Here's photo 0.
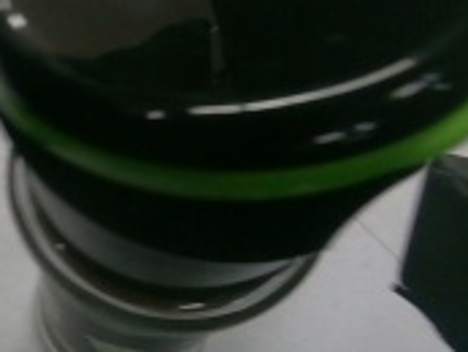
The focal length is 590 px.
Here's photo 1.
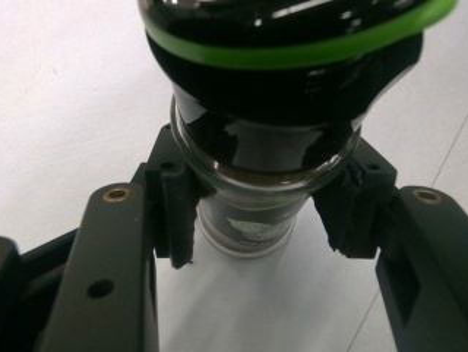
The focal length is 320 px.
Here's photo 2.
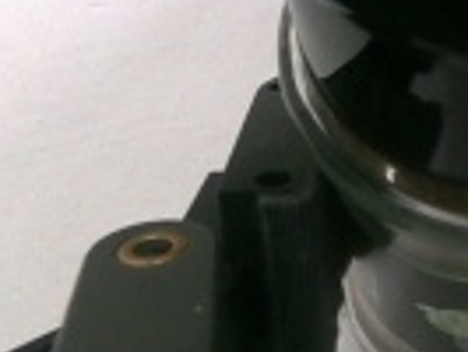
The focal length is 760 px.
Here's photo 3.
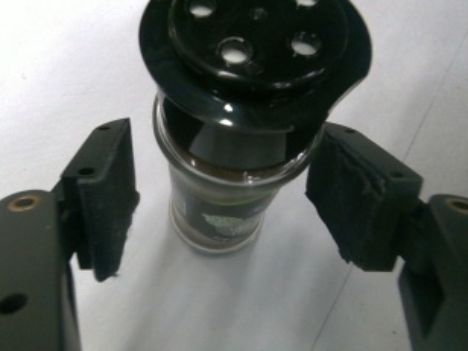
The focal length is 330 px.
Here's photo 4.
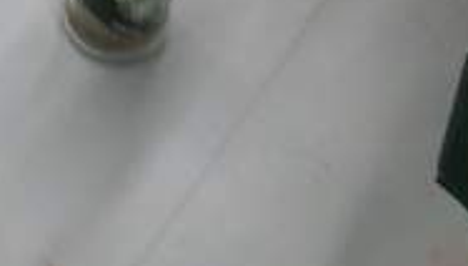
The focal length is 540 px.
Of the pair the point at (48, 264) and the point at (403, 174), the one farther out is the point at (403, 174).
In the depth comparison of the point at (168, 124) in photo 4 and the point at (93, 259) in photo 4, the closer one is the point at (93, 259) in photo 4.
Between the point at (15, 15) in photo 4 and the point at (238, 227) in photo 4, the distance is 11.5 cm.
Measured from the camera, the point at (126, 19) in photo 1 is 18.8 cm away.
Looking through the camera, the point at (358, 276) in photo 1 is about 13.0 cm away.
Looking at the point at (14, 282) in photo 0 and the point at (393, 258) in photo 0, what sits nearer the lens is the point at (14, 282) in photo 0.
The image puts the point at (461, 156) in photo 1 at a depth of 15.4 cm.
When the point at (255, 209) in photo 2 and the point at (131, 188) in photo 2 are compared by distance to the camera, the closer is the point at (255, 209) in photo 2.
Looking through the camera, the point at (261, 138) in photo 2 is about 6.8 cm away.
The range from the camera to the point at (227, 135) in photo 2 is 15.8 cm.
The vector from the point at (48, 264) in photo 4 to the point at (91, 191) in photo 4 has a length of 2.8 cm.
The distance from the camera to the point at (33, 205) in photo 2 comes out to 15.9 cm.
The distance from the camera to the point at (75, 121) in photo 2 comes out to 16.7 cm.
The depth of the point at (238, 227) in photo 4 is 19.2 cm.
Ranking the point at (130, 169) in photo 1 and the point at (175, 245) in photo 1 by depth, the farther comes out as the point at (130, 169) in photo 1.
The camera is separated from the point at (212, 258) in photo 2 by 5.1 cm.
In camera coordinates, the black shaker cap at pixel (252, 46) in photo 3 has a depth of 5.0 cm.
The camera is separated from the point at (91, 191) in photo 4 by 18.0 cm.
